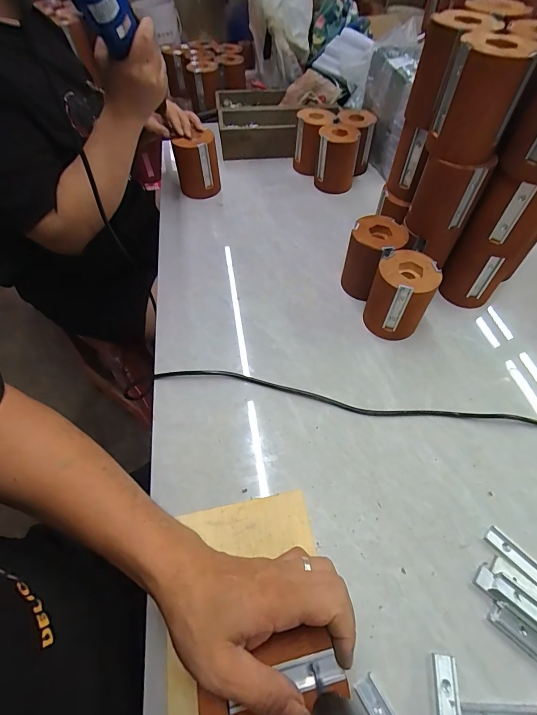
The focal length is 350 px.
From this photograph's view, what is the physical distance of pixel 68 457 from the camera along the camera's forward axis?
0.952 feet

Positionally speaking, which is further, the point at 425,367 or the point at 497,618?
the point at 425,367

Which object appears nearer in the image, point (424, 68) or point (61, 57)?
point (424, 68)

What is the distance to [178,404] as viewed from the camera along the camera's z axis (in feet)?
1.454

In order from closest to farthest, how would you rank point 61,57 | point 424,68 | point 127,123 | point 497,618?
point 497,618
point 424,68
point 127,123
point 61,57

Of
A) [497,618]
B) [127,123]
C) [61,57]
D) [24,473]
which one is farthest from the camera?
[61,57]

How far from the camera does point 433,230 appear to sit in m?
0.455

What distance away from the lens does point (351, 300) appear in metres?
0.536

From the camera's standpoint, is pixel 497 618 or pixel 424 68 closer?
pixel 497 618

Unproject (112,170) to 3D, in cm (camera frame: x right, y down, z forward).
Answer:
(-20.6, -24.9, 47.0)

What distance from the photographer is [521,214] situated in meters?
0.397

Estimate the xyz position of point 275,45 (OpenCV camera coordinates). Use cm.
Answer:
(1.7, -72.3, 79.6)

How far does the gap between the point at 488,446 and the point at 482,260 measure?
0.803 feet

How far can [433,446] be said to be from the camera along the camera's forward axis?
16.11 inches

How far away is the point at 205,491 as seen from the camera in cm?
38.5

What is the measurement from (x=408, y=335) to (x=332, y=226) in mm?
271

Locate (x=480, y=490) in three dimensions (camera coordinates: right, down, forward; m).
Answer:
(0.236, 0.148, 0.380)

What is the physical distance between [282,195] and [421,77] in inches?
12.39

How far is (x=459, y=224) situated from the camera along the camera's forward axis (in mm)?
444

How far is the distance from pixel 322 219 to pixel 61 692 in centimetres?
69.7

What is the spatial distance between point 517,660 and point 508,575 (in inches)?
2.55

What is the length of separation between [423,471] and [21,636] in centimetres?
40.5

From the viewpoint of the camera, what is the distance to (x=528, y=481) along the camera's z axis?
384 millimetres
